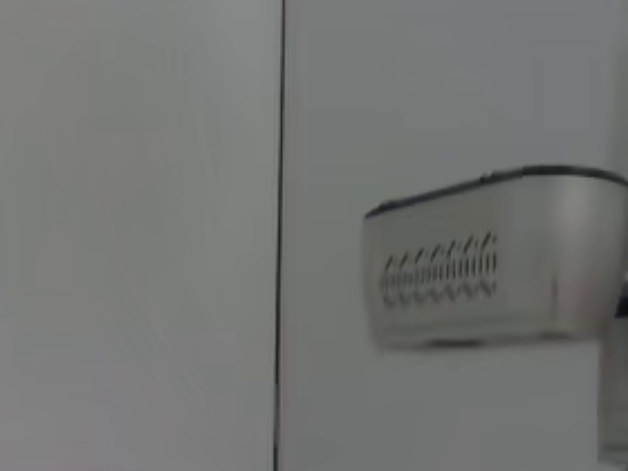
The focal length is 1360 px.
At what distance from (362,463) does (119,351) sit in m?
0.243

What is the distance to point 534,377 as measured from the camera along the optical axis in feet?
2.984

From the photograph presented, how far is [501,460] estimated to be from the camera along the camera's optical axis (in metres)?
0.917

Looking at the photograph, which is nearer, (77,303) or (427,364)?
(77,303)

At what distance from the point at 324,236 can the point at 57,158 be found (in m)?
0.287

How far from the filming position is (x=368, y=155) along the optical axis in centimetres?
95.2

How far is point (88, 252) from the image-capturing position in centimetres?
74.7

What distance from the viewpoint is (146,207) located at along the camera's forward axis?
0.805 meters

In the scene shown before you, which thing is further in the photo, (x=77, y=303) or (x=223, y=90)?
(x=223, y=90)

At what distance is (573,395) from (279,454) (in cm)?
21.2

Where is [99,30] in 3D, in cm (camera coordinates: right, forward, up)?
(-11.9, 75.5, 11.4)

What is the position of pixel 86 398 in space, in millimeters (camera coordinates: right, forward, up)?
(-126, 747, -90)

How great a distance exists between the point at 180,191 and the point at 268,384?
186 millimetres

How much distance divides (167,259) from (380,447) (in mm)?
223

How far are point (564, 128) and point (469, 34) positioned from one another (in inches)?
3.55

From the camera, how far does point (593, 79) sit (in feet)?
2.948

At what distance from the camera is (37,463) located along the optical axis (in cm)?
70.6

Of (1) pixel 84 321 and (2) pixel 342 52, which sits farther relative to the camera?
(2) pixel 342 52

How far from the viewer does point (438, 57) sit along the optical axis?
935 mm

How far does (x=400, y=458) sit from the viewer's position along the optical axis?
94.1cm

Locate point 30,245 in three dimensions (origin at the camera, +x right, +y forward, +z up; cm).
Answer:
(-14.6, 69.8, -0.5)
